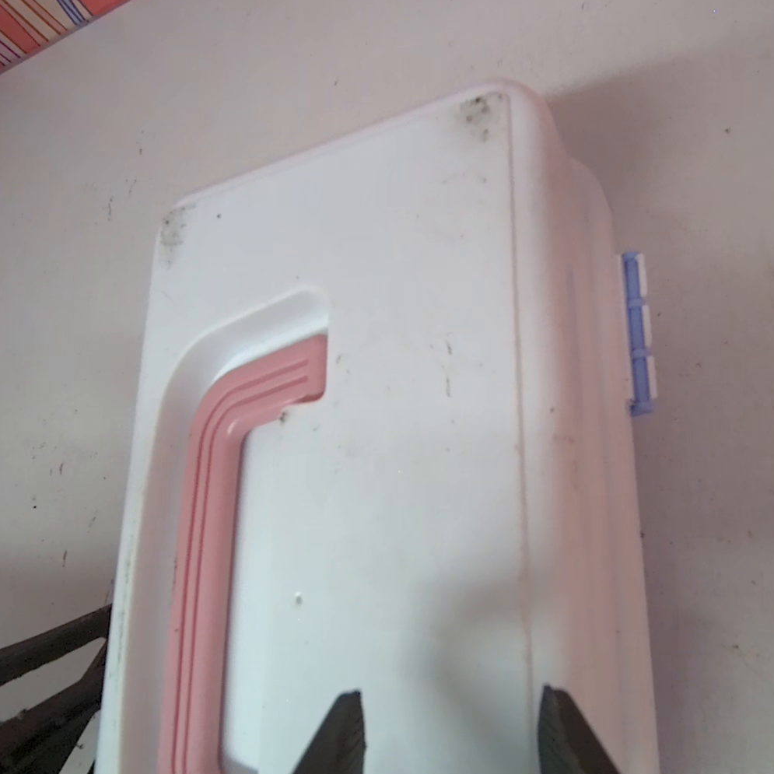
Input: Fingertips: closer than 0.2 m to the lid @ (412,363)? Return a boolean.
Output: true
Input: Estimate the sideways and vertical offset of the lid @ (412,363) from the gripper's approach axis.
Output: left: 0.006 m, then up: 0.043 m
